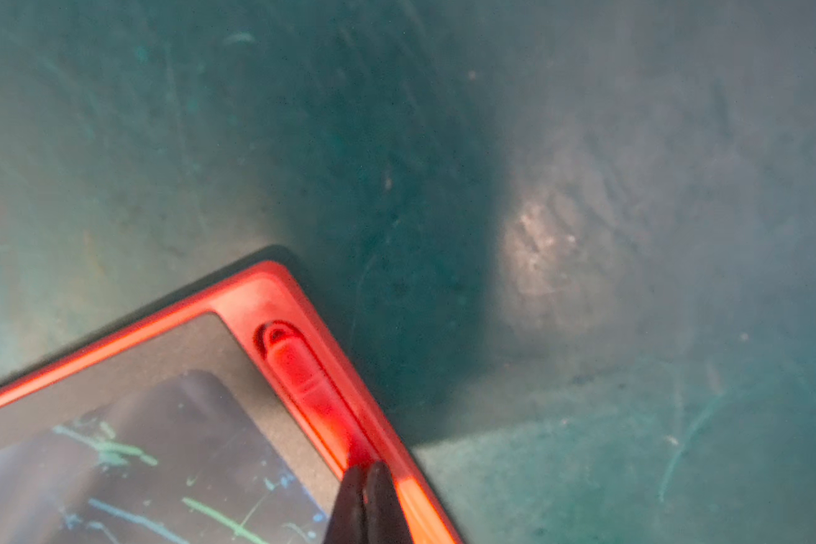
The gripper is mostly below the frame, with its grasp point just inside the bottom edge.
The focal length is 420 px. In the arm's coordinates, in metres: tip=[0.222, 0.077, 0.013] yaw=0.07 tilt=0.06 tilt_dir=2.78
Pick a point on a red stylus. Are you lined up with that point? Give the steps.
Red stylus: pixel (307, 385)
Going straight down, the gripper lands at: (361, 469)
Offset right in the picture ≈ -0.011 m
Offset up in the picture ≈ 0.026 m
Picture right, in the arm's axes = (cos(yaw), sin(yaw)) = (cos(0.07), sin(0.07)) = (0.998, 0.070)
Picture up, in the arm's axes = (-sin(yaw), cos(yaw)) = (-0.070, 0.998)
Move = offset right × picture right + offset up × picture up = -0.011 × (0.998, 0.070) + 0.026 × (-0.070, 0.998) = (-0.013, 0.025) m
Goal = tip + move = (0.222, 0.077) + (-0.013, 0.025) = (0.209, 0.102) m
Distance to move = √((-0.013)² + 0.025²) = 0.028 m
Lined up (within 0.02 m)? 0.028 ≥ 0.02, so no
